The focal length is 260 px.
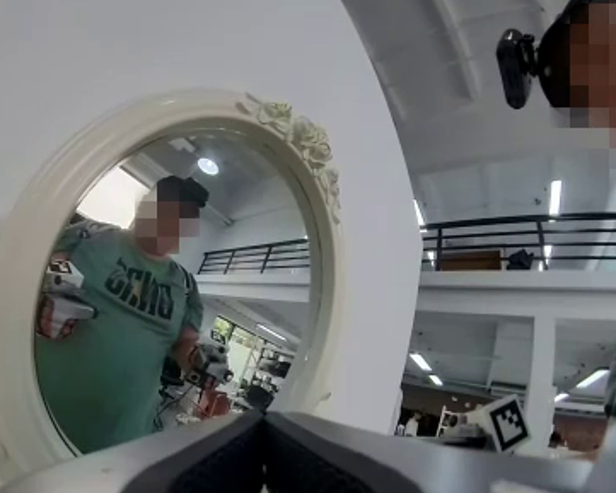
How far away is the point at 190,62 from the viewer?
329 millimetres

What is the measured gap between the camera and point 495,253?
325.3 cm

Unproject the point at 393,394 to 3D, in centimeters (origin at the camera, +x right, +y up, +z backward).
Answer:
(36.9, -58.9, -94.6)

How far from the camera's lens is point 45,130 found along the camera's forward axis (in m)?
0.18

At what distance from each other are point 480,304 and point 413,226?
215.7cm

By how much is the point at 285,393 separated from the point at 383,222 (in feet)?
2.06

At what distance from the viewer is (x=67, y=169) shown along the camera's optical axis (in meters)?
0.18

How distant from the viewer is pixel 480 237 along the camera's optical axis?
361.5cm

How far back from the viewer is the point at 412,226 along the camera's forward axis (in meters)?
1.30

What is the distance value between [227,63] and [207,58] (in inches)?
1.57

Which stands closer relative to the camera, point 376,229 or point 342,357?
point 342,357

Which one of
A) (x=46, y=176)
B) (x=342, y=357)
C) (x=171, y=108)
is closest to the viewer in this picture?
(x=46, y=176)

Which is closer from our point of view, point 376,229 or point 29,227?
point 29,227

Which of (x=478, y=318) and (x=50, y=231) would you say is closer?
(x=50, y=231)

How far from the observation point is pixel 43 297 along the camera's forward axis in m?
0.16

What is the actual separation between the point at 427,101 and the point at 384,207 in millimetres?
5037

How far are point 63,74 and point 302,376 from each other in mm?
603

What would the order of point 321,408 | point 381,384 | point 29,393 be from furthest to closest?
point 381,384 → point 321,408 → point 29,393

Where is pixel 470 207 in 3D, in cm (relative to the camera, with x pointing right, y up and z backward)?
(353.7, 91.1, -540.9)

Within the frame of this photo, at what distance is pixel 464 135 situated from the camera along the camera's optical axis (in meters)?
4.71

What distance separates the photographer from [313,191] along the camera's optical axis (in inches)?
20.68

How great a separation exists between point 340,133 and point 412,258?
2.563 feet

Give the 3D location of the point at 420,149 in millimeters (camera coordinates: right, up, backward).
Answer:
(2324, 2001, -5188)
